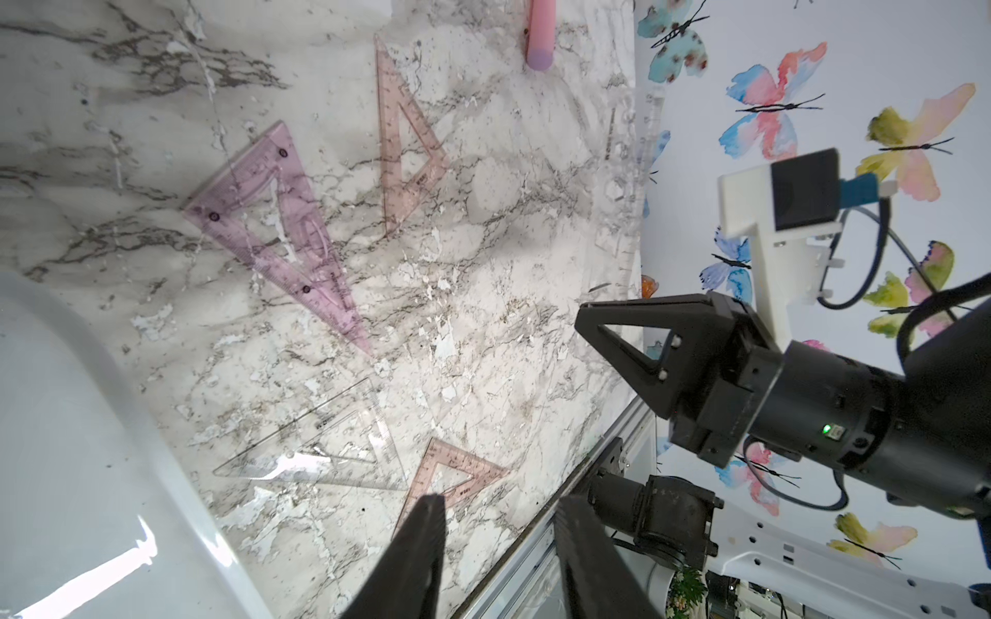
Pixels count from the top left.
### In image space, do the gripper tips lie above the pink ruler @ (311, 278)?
No.

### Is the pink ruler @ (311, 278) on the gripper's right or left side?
I'd say left.

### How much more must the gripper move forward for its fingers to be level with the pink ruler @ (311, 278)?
12.5 centimeters along the approach axis.

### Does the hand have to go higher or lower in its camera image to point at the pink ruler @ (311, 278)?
Up, as the camera sees it.

